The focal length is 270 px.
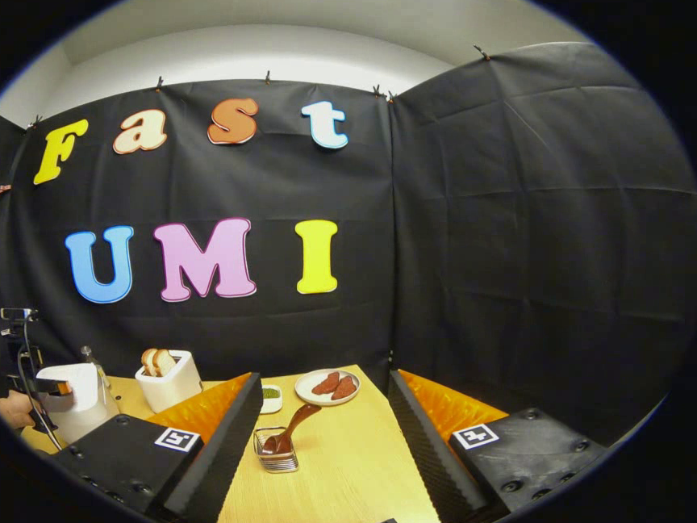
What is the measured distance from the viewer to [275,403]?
615mm

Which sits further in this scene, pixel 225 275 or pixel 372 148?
pixel 372 148

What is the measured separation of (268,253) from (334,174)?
1.473 ft

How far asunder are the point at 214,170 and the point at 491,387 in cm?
134.0

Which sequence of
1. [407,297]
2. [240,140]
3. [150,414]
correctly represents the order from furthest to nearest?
[407,297] > [240,140] > [150,414]

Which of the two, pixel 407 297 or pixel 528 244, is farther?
pixel 407 297

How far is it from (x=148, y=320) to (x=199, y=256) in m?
0.355

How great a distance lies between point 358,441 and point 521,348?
22.66 inches

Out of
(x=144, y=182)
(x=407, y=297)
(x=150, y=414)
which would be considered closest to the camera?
(x=150, y=414)

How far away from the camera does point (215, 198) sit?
0.820m

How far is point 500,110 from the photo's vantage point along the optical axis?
0.640 m

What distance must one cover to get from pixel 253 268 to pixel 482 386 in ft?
3.162

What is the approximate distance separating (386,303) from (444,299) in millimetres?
273

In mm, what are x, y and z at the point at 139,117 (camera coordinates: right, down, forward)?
(-862, -701, 645)

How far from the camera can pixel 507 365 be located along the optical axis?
2.201 ft

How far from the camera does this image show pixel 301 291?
951 mm

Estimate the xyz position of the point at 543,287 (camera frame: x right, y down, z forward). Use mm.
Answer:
(582, 87, 603)

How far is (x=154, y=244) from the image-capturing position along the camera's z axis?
732 millimetres

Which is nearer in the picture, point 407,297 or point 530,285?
point 530,285

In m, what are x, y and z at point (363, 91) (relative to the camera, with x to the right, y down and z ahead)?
(0.103, -0.992, 1.066)

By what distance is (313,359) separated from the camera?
0.972 metres

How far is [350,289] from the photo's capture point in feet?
3.383

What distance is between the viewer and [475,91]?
0.697m
